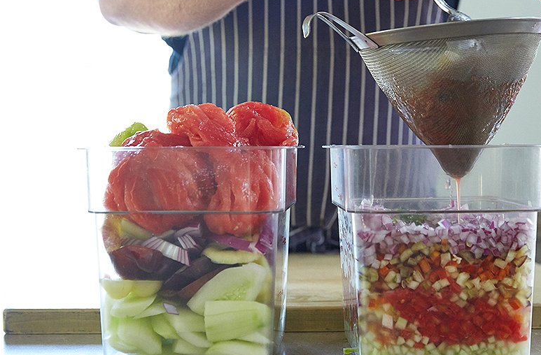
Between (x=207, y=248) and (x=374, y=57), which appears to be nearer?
(x=207, y=248)

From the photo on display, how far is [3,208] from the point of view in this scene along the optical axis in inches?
99.8

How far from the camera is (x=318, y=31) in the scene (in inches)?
52.5

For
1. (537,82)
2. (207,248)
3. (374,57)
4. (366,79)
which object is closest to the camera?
(207,248)

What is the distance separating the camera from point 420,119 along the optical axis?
765 mm

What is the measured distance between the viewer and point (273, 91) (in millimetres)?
1355

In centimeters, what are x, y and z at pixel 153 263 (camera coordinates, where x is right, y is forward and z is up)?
(-10, 61, -7)

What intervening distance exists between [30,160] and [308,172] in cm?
147

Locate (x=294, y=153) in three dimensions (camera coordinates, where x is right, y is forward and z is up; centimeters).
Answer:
(2, 66, 2)

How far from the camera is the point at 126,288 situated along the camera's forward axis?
0.63m

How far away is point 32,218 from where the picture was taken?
2540mm

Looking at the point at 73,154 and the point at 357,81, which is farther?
the point at 73,154

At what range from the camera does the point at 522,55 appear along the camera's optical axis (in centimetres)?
73

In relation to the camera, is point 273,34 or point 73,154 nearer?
point 273,34

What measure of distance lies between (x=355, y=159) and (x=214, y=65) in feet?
2.62

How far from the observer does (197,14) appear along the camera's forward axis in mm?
1221

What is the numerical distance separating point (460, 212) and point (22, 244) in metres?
2.17

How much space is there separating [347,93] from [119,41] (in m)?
1.36

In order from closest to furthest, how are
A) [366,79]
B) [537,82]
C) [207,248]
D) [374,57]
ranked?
[207,248], [374,57], [366,79], [537,82]

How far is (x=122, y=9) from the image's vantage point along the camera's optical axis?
4.30ft

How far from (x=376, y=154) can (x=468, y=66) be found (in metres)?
0.16

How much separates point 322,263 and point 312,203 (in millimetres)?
256

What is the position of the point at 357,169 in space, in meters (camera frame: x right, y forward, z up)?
(0.08, 0.63, 0.01)
